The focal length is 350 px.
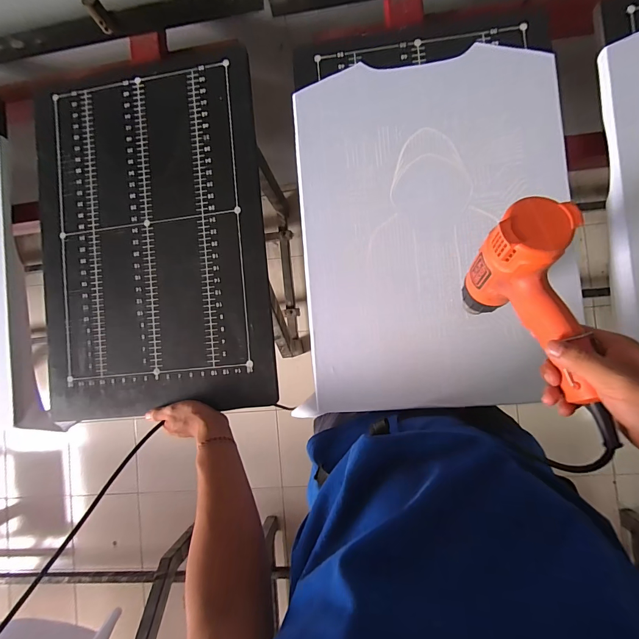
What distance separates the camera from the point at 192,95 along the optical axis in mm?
593

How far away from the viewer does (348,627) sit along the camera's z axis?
21.9cm

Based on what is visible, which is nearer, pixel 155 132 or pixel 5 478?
pixel 155 132

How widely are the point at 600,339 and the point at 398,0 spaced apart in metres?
0.62

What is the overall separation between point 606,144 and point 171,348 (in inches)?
29.52

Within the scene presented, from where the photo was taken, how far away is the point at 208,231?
0.58m

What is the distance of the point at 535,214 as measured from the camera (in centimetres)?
31.6

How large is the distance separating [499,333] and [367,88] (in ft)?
1.41

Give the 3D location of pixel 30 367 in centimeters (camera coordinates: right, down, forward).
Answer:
(-52.5, 8.8, 63.6)

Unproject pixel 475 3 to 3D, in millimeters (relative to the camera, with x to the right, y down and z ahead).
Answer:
(266, -540, 600)

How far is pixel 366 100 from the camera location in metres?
0.56

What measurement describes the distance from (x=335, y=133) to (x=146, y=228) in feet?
1.16

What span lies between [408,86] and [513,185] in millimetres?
225

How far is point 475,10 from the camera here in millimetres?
588

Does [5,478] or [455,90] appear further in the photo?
[5,478]

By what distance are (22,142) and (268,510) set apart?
52.86 inches

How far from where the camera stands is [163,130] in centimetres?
60.3

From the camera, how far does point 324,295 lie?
555 millimetres

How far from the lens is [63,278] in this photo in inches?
24.07

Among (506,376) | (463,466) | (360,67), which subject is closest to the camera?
(463,466)

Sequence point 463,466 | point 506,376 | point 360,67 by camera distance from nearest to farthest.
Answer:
point 463,466 < point 506,376 < point 360,67

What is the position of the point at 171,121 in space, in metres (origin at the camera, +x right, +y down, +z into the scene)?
(-0.253, -0.338, 0.599)
